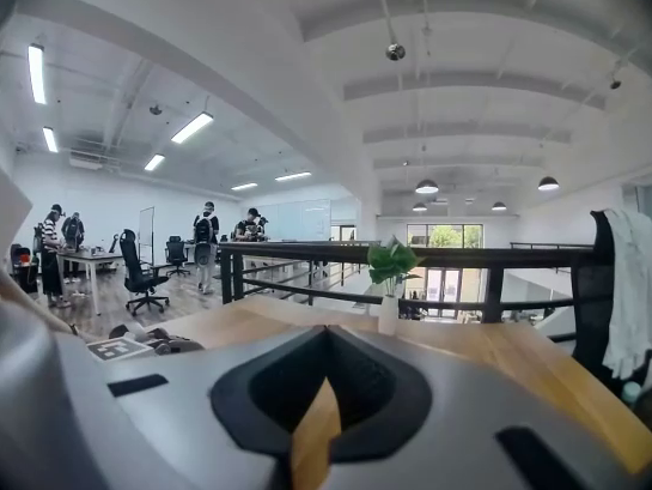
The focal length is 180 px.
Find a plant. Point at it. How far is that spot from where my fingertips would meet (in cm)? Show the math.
Where the fingertips would meet: at (314, 322), depth ≈ 10.7 cm
Plant: at (391, 261), depth ≈ 43.5 cm
Forward = object depth − fingertip depth = 43.5 − 10.7 = 32.8 cm
Right of the fingertips ≈ 17.3 cm
Down from the fingertips ≈ 0.7 cm
Total distance = √(forward² + right² + down²) = √(32.8² + 17.3² + 0.7²) = 37.1 cm
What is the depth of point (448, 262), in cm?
61.4
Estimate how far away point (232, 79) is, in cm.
99.8
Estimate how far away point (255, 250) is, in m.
1.038
